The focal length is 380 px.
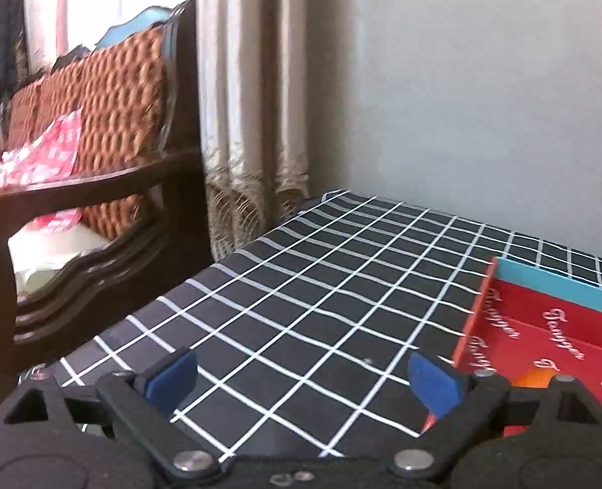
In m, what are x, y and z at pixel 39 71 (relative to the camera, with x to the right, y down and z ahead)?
(-1.191, -0.813, 1.275)

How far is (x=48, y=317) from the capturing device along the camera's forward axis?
514mm

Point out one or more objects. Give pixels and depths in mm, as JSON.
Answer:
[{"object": "chair", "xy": [63, 205], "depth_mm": 479}]

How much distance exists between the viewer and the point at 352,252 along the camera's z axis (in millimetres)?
425

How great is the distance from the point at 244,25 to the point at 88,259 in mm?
477

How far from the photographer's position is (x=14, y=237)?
0.663 metres

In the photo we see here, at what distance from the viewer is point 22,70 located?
1312 mm

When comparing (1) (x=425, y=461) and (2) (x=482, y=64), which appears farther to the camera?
(2) (x=482, y=64)

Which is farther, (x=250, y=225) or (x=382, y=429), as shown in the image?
(x=250, y=225)

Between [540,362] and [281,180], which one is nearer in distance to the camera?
[540,362]

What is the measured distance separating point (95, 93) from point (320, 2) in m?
0.605

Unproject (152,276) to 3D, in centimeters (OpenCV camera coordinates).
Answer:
(-28.1, 5.7, 66.9)

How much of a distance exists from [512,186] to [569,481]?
53.1 centimetres

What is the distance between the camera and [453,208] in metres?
0.552

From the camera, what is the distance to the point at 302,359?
26.9cm

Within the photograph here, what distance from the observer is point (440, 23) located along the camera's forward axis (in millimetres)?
463

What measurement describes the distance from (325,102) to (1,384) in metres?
0.727

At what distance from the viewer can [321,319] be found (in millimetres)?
313
